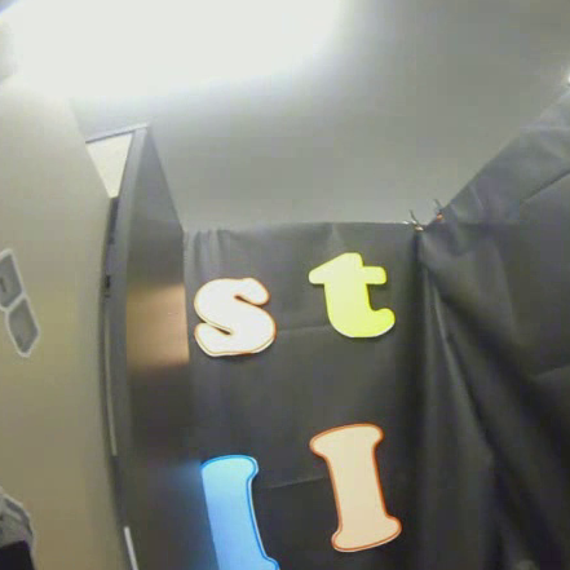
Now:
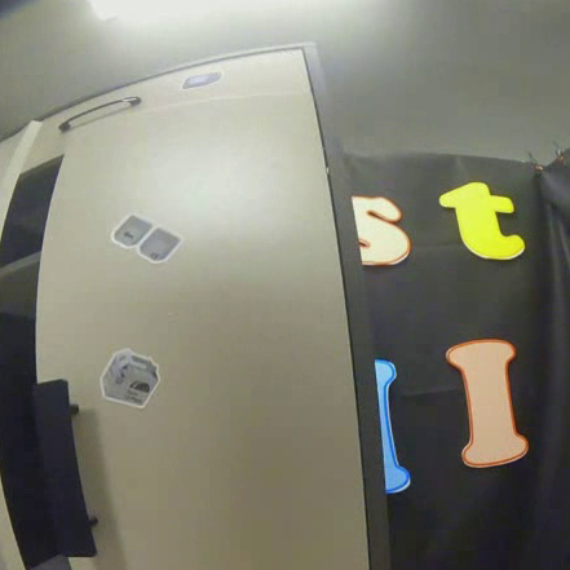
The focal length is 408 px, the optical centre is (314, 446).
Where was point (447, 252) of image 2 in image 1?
[314, 334]
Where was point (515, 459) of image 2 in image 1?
[388, 541]
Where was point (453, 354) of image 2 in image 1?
[317, 443]
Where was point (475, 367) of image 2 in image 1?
[339, 454]
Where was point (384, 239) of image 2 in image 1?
[248, 325]
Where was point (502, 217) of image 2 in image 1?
[373, 290]
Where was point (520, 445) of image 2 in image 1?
[392, 526]
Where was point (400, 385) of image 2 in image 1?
[262, 479]
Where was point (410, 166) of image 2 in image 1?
[285, 239]
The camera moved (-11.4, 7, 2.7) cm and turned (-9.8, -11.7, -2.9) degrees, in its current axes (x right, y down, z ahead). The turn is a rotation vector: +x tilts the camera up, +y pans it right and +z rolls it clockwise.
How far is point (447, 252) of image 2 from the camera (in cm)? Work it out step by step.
Same point in image 1: (314, 334)
Lens distortion: too large to triangulate
Estimated depth ≈ 82.0 cm
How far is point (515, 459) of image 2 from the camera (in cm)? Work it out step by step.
Same point in image 1: (388, 541)
Lens distortion: too large to triangulate
Estimated depth ≈ 84.0 cm
